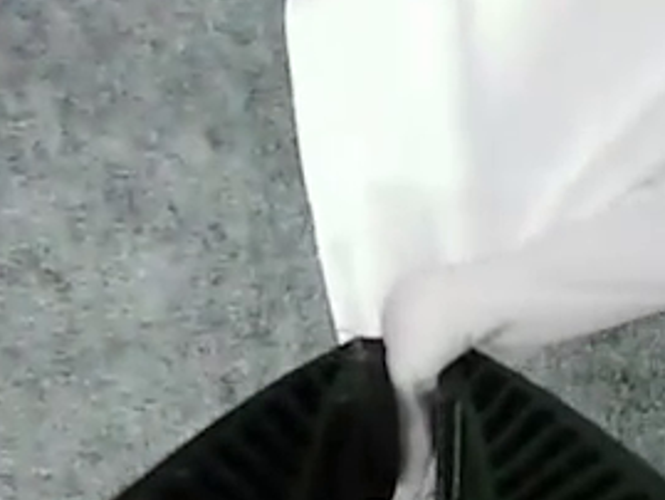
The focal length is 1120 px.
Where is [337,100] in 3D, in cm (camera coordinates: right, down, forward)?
(0.1, -2.2, 16.2)

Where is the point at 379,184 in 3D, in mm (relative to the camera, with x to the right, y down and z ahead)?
(7, -9, 162)

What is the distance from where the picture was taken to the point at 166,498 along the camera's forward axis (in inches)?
4.04

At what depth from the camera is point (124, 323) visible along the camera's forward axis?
0.194 meters

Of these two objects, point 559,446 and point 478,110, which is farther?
point 478,110

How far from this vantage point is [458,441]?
120mm

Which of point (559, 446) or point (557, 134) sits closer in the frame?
point (559, 446)

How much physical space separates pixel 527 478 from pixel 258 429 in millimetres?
27

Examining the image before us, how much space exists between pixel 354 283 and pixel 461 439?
51 millimetres

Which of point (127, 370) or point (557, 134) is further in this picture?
point (127, 370)

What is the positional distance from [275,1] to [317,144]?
0.96 inches

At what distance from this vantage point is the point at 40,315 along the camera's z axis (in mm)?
197

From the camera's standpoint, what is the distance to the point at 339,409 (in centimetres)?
11.6

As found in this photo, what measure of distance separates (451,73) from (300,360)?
6.0 centimetres

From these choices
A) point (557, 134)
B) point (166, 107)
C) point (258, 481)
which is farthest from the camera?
point (166, 107)

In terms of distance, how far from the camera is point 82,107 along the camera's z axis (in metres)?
0.183

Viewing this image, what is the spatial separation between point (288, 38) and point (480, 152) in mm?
35

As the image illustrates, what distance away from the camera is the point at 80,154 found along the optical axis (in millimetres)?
185

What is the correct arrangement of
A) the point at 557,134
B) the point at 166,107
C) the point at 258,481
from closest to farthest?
the point at 258,481
the point at 557,134
the point at 166,107

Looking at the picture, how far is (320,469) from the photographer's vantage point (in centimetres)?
11.0

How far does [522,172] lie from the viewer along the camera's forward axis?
0.156 m

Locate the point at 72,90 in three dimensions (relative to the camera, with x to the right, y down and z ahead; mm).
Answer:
(-41, -25, 182)

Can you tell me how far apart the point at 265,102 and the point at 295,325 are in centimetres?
3.8
